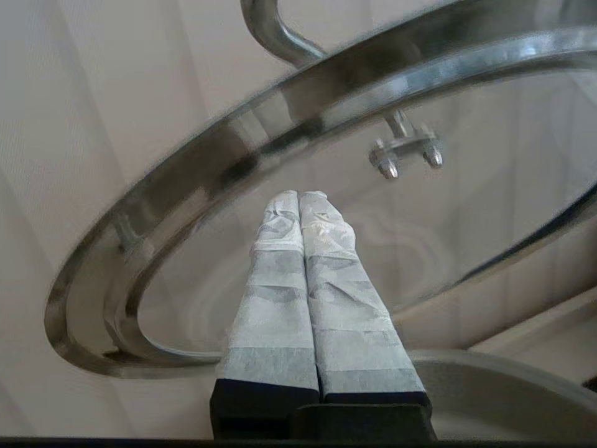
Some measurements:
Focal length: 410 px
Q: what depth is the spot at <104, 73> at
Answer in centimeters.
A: About 24.9 cm.
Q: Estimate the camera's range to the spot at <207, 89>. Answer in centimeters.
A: About 27.7 cm.
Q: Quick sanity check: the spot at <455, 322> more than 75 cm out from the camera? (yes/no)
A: No.
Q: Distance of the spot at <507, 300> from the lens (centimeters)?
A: About 47.2 cm.
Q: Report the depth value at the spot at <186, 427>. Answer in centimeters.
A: About 39.3 cm.
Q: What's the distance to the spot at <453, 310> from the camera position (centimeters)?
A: About 45.0 cm.
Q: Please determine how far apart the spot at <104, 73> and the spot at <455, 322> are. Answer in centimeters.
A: About 41.3 cm.
